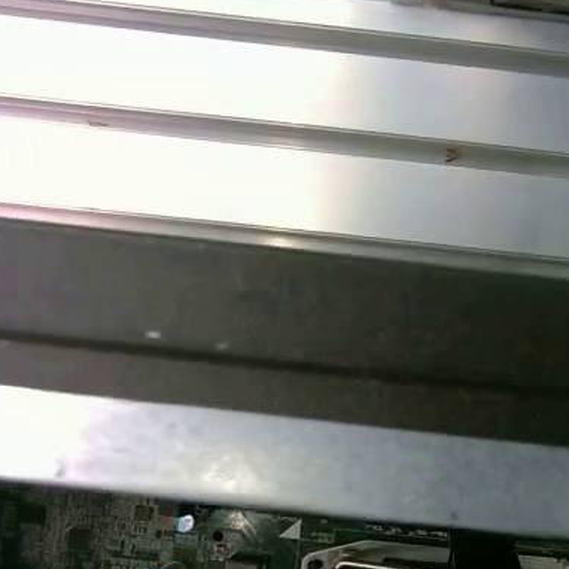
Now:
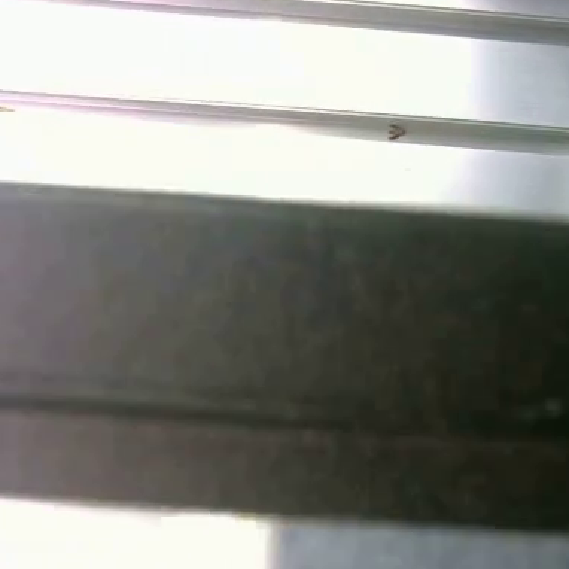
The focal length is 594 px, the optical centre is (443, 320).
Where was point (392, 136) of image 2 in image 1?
[448, 159]
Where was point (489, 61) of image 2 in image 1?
[544, 96]
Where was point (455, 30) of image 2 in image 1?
[512, 66]
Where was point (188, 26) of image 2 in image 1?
[270, 55]
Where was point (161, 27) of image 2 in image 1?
[246, 55]
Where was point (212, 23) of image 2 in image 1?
[292, 52]
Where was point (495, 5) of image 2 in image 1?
[549, 44]
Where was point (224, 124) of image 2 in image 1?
[299, 144]
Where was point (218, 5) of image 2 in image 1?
[298, 36]
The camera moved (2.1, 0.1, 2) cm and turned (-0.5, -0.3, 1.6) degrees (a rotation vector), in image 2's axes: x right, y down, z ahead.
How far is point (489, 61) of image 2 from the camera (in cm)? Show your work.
Match in image 1: (544, 96)
Lens distortion: small
Without the rotation = (544, 96) rotated by (0.5, 0.3, -1.6) degrees = (541, 87)
Disparity in x = 541 − 489 = 52 px
Pixels from centre = 541 − 443 = 98 px
Depth = (focal length × move right − pixels from centre × move ahead) / disparity = (594 × 2.1 − 98 × 2) / 52 = (1247.4 − 196) / 52 = 1051.4 / 52 = 20.2 cm
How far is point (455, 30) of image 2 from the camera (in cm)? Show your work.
Match in image 1: (512, 66)
Lens distortion: small
Without the rotation = (512, 66) rotated by (0.5, 0.3, -1.6) degrees = (508, 58)
Disparity in x = 508 − 455 = 53 px
Pixels from centre = 508 − 443 = 65 px
Depth = (focal length × move right − pixels from centre × move ahead) / disparity = (594 × 2.1 − 65 × 2) / 53 = (1247.4 − 130) / 53 = 1117.4 / 53 = 21.1 cm
